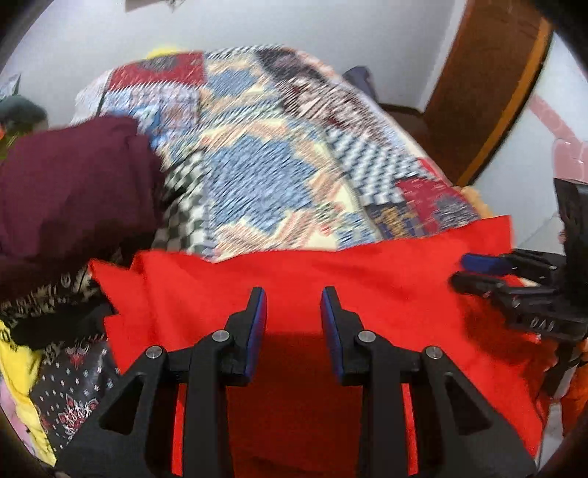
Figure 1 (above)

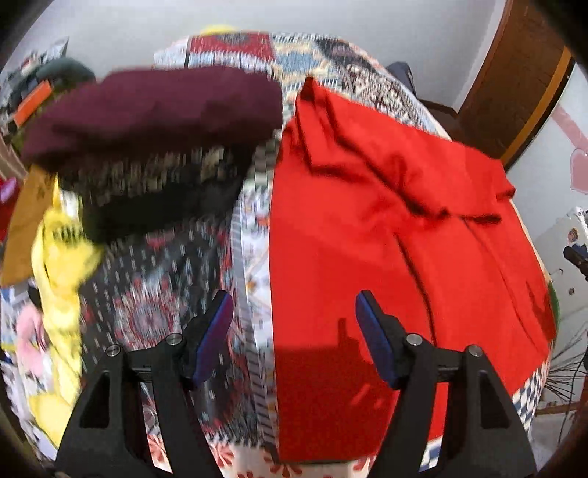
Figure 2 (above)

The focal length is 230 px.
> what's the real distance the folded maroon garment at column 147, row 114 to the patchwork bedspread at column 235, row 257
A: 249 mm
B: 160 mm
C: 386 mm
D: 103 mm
B: 160 mm
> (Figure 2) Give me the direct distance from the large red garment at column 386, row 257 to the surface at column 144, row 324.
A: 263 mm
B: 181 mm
A: 263 mm
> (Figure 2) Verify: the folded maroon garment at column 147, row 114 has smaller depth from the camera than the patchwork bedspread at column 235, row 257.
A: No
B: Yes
B: Yes
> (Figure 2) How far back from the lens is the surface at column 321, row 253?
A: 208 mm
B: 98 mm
A: 208 mm
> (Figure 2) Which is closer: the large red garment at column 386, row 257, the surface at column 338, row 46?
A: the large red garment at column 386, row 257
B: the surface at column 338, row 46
A: the large red garment at column 386, row 257
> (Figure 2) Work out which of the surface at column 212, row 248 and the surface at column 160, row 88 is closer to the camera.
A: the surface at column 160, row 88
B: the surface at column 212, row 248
A: the surface at column 160, row 88
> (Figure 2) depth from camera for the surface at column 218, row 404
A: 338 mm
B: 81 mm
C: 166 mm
C: 166 mm
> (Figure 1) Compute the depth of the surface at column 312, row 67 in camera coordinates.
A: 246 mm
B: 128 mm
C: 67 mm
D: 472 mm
D: 472 mm
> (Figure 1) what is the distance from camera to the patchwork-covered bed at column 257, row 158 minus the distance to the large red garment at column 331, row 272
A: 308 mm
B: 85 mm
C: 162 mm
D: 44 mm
B: 85 mm
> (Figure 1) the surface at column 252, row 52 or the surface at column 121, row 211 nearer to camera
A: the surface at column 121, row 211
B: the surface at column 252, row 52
A: the surface at column 121, row 211
